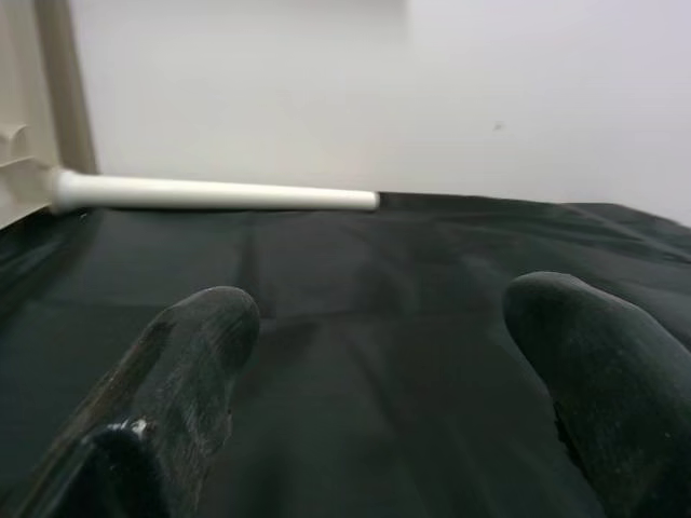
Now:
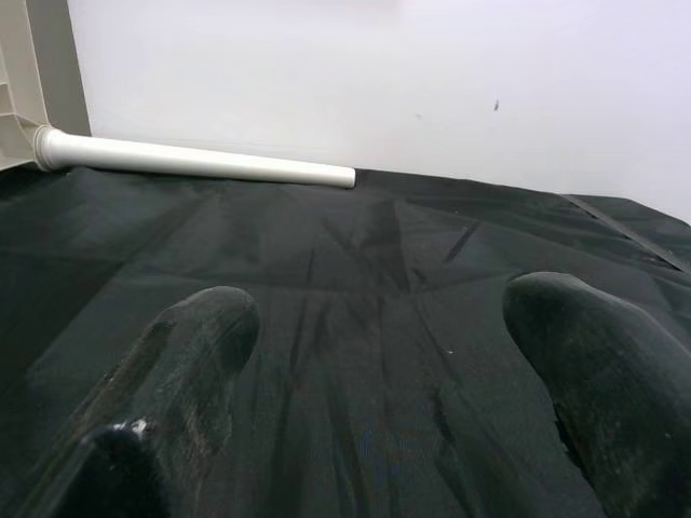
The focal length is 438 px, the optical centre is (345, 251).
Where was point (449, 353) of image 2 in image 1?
hidden
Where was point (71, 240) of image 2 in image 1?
[139, 281]
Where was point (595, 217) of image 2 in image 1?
[600, 222]
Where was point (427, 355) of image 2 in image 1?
hidden
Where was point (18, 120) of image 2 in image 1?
[35, 163]
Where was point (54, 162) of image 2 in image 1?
[69, 204]
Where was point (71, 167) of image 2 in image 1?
[86, 209]
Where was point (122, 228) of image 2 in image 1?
[182, 265]
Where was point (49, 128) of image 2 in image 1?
[62, 170]
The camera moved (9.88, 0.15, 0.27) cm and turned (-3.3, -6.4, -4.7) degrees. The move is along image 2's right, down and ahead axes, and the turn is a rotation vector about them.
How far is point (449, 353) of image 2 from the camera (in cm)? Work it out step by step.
Match in image 1: hidden, so can't triangulate
Depth ~ 24.1 cm
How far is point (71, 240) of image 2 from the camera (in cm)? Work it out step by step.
Match in image 1: (139, 281)
Lens distortion: small
Corrected for the turn = (139, 281) rotated by (3.3, 6.4, 4.7) degrees = (196, 241)
Disparity in x = 196 - 71 = 125 px
Pixels from centre = 196 - 345 = -149 px
Depth = (focal length * move right - pixels from centre * move ahead) / disparity = (438 * 9.88 - (-149) * 0.27) / 125 = (4327.44 - (-40.23)) / 125 = 4367.67 / 125 = 34.9 cm
